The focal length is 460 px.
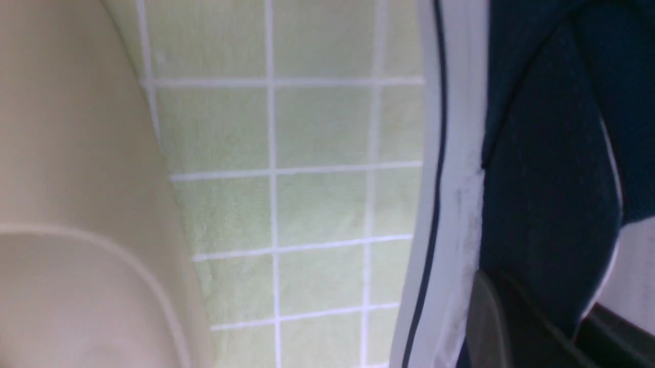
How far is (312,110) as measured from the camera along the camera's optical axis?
0.207 metres

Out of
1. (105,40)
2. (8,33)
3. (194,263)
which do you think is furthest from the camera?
(194,263)

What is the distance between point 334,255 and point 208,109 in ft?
0.311

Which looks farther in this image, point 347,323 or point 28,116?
point 347,323

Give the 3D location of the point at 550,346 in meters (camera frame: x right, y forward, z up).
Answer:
(0.040, 0.085, -0.029)

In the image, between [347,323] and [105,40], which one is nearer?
[105,40]

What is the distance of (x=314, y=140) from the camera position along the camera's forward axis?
21.2 cm

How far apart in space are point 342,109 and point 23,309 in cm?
15.7

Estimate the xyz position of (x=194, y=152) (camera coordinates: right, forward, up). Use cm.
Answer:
(-5.9, 20.1, 1.6)

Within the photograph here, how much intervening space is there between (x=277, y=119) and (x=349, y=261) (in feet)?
0.272

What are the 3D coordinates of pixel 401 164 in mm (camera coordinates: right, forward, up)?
(35, 227, 12)

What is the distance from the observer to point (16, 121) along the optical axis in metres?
0.134

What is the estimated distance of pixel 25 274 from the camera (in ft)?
0.604

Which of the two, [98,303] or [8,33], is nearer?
[8,33]

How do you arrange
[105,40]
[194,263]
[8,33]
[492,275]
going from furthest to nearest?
[194,263], [105,40], [8,33], [492,275]

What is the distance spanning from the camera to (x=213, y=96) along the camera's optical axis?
0.195 meters

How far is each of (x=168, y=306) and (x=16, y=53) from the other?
0.344 feet

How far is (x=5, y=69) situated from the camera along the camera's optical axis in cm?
13.4

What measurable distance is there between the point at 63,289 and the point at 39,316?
15 millimetres

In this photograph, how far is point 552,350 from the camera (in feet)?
0.277

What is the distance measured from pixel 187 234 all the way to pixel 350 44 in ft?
0.368

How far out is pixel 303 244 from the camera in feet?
0.749

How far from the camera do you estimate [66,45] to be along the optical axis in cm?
15.3
